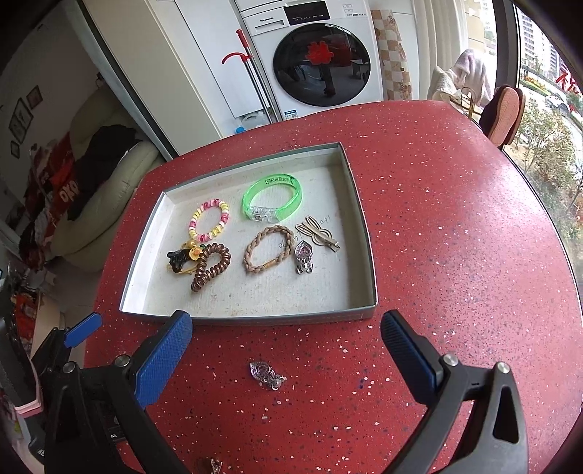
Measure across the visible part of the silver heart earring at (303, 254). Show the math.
True span: about 3.4 cm
Edge pixels: (302, 240), (305, 273)
Apparent span = sqrt((305 - 302)^2 + (273 - 240)^2) = 33 px
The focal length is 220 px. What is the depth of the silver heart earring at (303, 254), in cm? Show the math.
Distance from the camera = focal length * true span / apparent span = 220 * 3.4 / 33 = 22.7 cm
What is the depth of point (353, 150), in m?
0.292
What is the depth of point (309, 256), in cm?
21.3
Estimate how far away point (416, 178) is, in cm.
23.5
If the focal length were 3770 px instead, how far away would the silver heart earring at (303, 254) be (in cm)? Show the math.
Distance from the camera = focal length * true span / apparent span = 3770 * 3.4 / 33 = 388.4 cm
